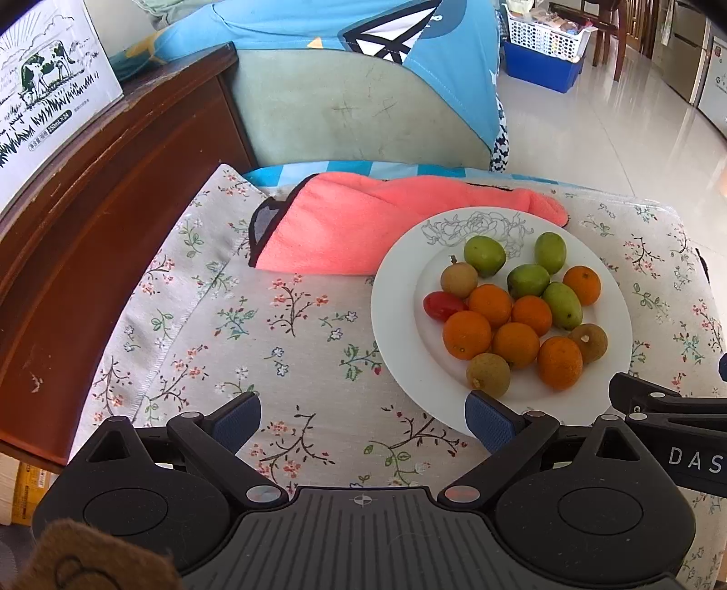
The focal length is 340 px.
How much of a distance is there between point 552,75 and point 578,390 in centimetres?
168.9

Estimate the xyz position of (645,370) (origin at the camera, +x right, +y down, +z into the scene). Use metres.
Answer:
(0.222, 0.045, 0.197)

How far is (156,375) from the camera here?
0.845ft

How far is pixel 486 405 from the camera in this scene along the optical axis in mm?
114

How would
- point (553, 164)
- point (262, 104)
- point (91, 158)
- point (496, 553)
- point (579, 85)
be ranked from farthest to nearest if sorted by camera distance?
point (579, 85) > point (553, 164) > point (262, 104) > point (91, 158) > point (496, 553)

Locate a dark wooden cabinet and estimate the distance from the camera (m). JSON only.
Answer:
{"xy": [91, 218], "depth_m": 0.210}

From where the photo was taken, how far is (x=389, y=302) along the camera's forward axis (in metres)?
0.243

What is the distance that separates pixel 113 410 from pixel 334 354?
0.199 meters

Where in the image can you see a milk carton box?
(41, 91)

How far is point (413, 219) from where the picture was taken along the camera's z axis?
28.3 cm

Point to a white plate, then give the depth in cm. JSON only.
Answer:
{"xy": [395, 318], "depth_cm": 23.6}

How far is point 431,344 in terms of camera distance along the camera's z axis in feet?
0.750

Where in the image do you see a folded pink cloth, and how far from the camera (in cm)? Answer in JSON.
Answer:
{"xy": [364, 223], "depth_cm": 28.1}

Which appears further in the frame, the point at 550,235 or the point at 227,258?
the point at 227,258

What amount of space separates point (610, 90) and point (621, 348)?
2094 millimetres

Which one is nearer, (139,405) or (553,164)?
(139,405)

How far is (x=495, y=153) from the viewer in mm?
448

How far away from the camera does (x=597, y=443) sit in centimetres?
6.9

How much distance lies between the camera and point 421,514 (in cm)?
5.5

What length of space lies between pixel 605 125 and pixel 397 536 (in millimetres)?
1616

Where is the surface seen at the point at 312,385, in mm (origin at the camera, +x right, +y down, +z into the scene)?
(-36, 50, 233)
